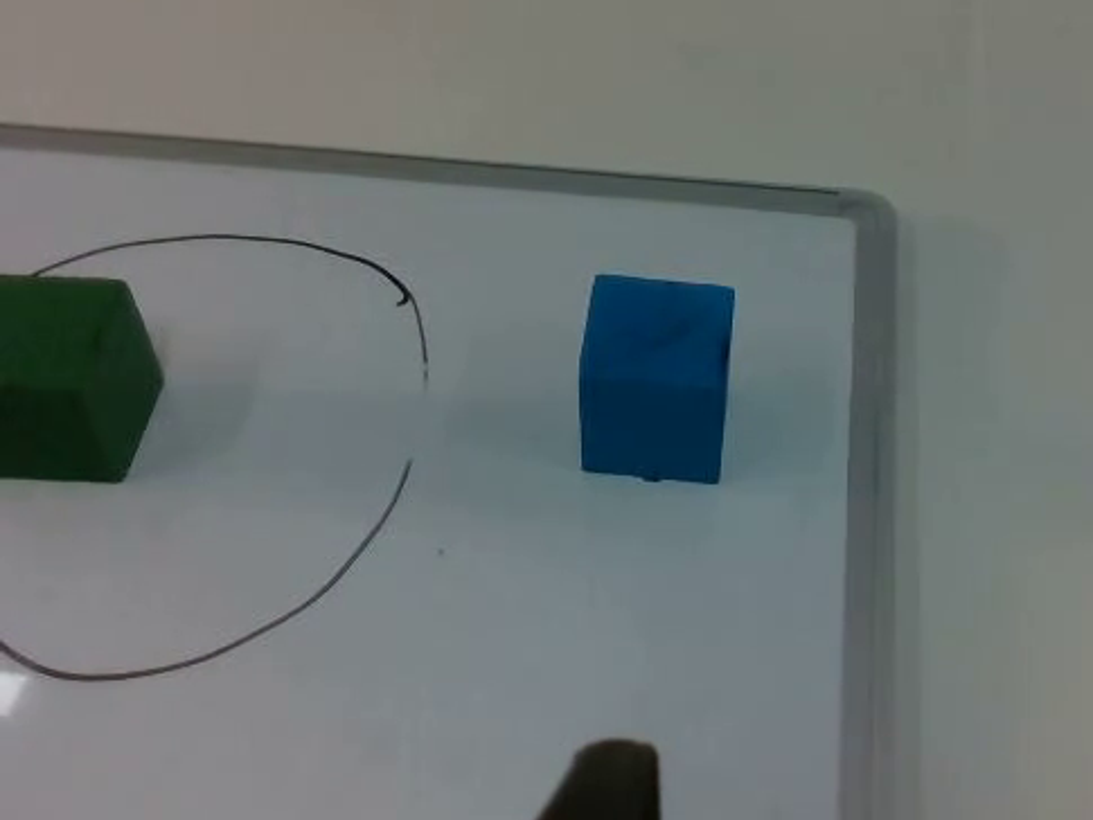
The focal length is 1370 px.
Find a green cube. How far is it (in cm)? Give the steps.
Position in the image: (82, 379)
Edges: (81, 280), (81, 480)
Apparent span = 480 − 280 = 200 px
True span ≈ 6.7 cm
Depth = focal length × true span ÷ apparent span = 1370 × 6.7 ÷ 200 = 45.9 cm
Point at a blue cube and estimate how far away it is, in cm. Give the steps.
Position in the image: (659, 334)
Edges: (644, 478), (663, 283)
Apparent span = √((663 − 644)² + (478 − 283)²) = 196 px
True span ≈ 6.8 cm
Depth = focal length × true span ÷ apparent span = 1370 × 6.8 ÷ 196 = 47.5 cm
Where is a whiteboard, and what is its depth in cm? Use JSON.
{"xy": [303, 800], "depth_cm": 39.8}
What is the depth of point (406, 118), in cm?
62.0
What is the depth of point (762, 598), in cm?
44.9
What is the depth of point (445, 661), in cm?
42.9
